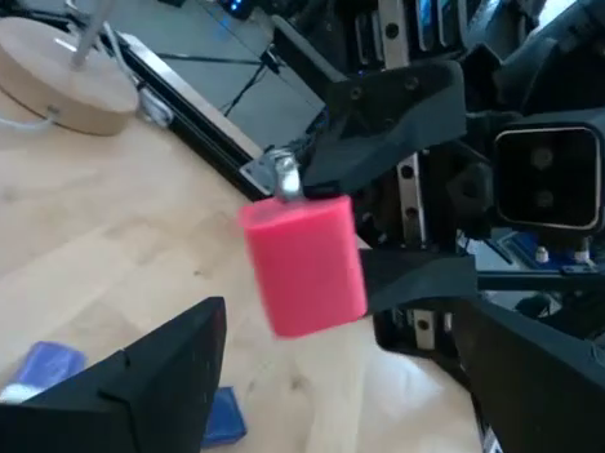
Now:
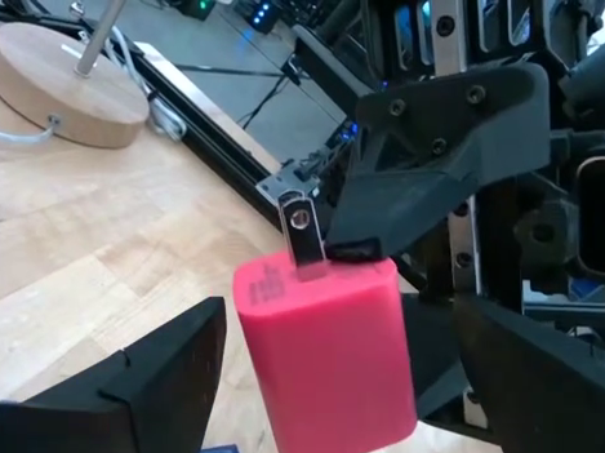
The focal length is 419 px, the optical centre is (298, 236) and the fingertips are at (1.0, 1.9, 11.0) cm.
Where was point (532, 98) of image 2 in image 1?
[451, 87]
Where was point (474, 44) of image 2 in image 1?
[414, 45]
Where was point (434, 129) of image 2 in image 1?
[383, 110]
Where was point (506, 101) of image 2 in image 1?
[433, 89]
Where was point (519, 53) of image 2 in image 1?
[450, 51]
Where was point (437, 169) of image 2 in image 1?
[382, 137]
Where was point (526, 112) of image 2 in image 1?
[448, 97]
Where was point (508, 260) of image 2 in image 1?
[445, 213]
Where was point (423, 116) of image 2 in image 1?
[375, 100]
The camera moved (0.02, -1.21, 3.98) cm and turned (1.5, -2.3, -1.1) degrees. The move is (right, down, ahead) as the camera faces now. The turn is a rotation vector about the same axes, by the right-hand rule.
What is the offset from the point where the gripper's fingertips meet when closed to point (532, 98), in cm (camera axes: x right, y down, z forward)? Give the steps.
In image 1: (451, 87)
Lens distortion: small
Without the rotation = (451, 87) rotated by (-1.5, 2.3, 1.1) degrees = (472, 100)
Disparity in x = 472 - 532 = -60 px
Pixels from centre = 472 - 298 = 174 px
Depth = (focal length * move right - pixels from centre * move ahead) / disparity = (419 * 0.02 - 174 * 3.98) / (-60) = (8.38 - 692.52) / (-60) = -684.14 / (-60) = 11.4 cm
Right of the camera = (x - centre x) * depth / focal length = (532 - 298) * 11.4 / 419 = 6.4 cm
Down from the camera = (y - centre y) * depth / focal length = (98 - 236) * 11.4 / 419 = -3.8 cm
From the fingertips = (right, down, depth) - fingertips = (6.4, -3.8, 11.4) - (1.0, 1.9, 11.0) = (5.4, -5.7, 0.4) cm
Between the fingers? no
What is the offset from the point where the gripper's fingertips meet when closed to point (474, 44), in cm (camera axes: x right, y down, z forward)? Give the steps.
In image 1: (414, 45)
Lens distortion: small
Without the rotation = (414, 45) rotated by (-1.5, 2.3, 1.1) degrees = (434, 58)
Disparity in x = 434 - 474 = -40 px
Pixels from centre = 434 - 298 = 136 px
Depth = (focal length * move right - pixels from centre * move ahead) / disparity = (419 * 0.02 - 136 * 3.98) / (-40) = (8.38 - 541.28) / (-40) = -532.9 / (-40) = 13.3 cm
Right of the camera = (x - centre x) * depth / focal length = (474 - 298) * 13.3 / 419 = 5.6 cm
Down from the camera = (y - centre y) * depth / focal length = (44 - 236) * 13.3 / 419 = -6.1 cm
From the fingertips = (right, down, depth) - fingertips = (5.6, -6.1, 13.3) - (1.0, 1.9, 11.0) = (4.6, -8.0, 2.3) cm
Between the fingers? no
